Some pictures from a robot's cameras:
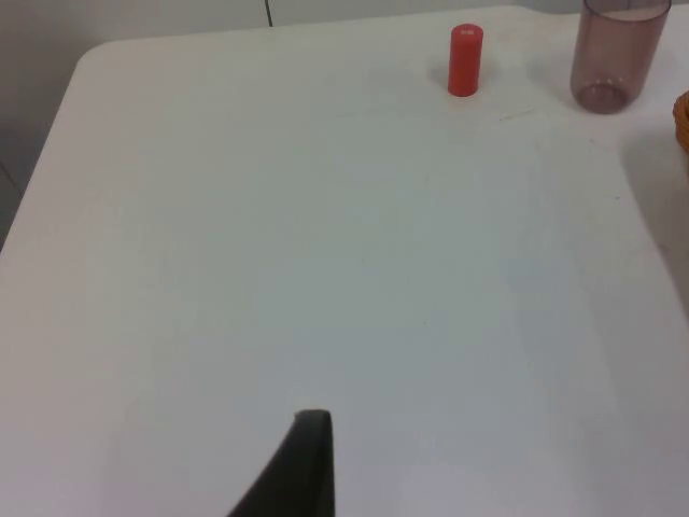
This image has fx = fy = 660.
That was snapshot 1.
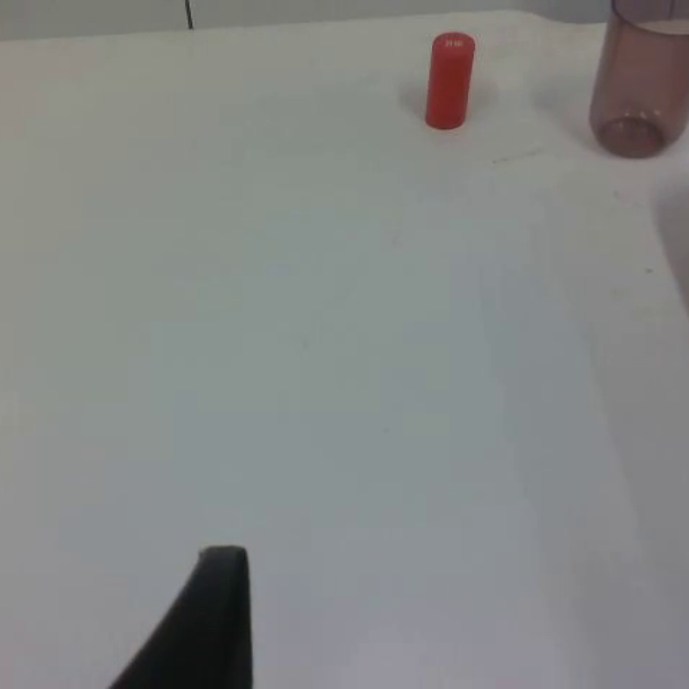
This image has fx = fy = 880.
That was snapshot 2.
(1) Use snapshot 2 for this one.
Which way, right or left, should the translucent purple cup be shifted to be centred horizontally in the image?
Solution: left
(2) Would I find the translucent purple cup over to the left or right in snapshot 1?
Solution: right
